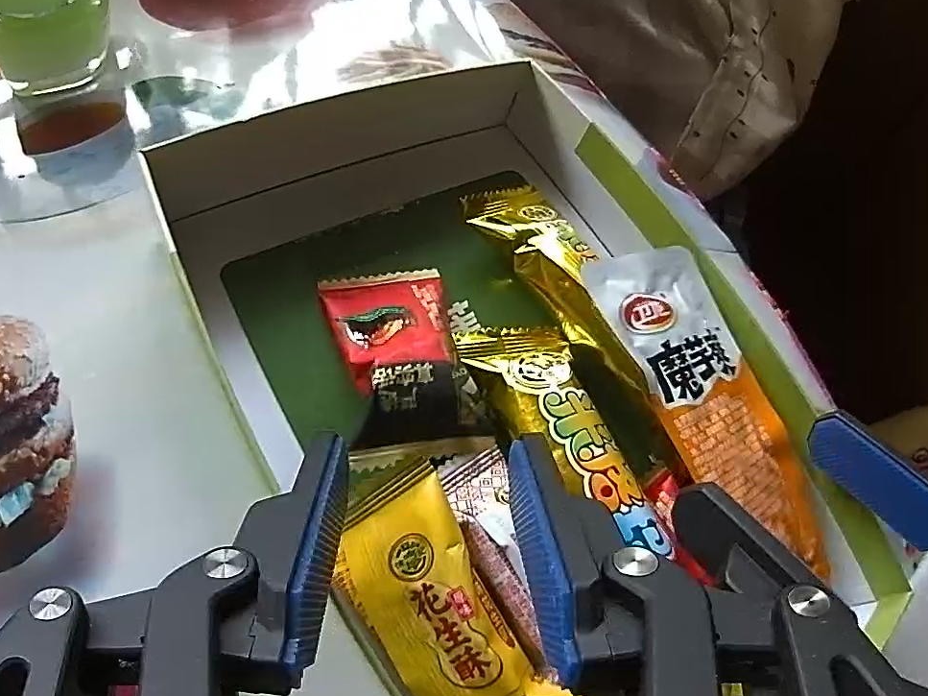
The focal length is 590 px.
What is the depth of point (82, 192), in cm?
18.2
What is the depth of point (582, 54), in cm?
50.2
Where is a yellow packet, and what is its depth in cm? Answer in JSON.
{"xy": [403, 560], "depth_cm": 12.5}
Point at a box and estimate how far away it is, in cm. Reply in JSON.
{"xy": [237, 191], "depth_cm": 18.2}
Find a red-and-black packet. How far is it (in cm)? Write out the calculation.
Location: (392, 338)
Edge pixels: (348, 365), (452, 346)
Size in the image = √((452 - 348)² + (365 - 346)²) = 106 px
Actual size ≈ 2.8 cm
Distance from the camera = focal length × actual size / size in the image = 590 × 2.8 / 106 = 15.6 cm
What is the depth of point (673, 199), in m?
0.239
